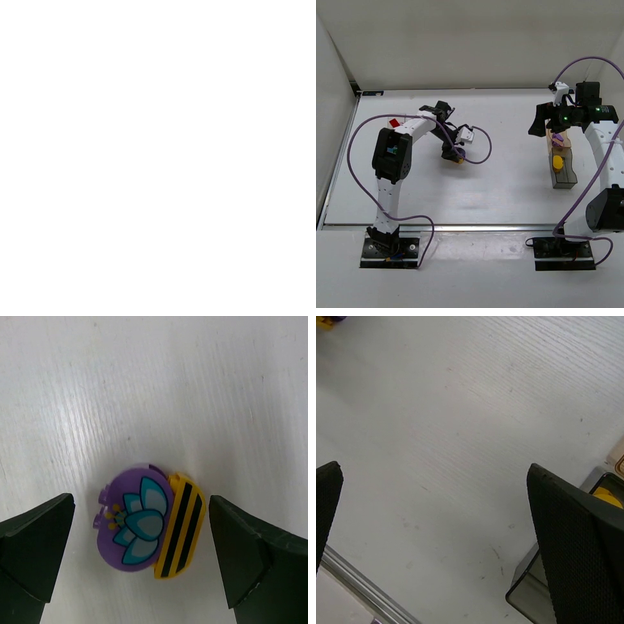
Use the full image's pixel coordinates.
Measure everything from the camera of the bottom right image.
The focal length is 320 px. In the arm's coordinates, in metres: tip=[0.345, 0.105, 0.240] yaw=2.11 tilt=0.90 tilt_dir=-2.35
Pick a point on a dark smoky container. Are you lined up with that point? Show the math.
Dark smoky container: at (532, 592)
Where the gripper would land if lowered straight down: (500, 443)
Offset right in the image ~ 0.042 m
Offset up in the image ~ -0.145 m
Image right, in the arm's axes = (cos(yaw), sin(yaw)) = (cos(2.11), sin(2.11)) = (-0.513, 0.858)
Image up, in the arm's axes = (-sin(yaw), cos(yaw)) = (-0.858, -0.513)
Move = offset right * image right + offset up * image up = 0.042 * (-0.513, 0.858) + (-0.145) * (-0.858, -0.513) = (0.103, 0.110) m
New position = tip + move = (0.345, 0.105) + (0.103, 0.110) = (0.448, 0.215) m
Length of the move = sqrt(0.103**2 + 0.110**2) = 0.151 m
Lined up (within 0.02 m)? 0.151 >= 0.02, so no
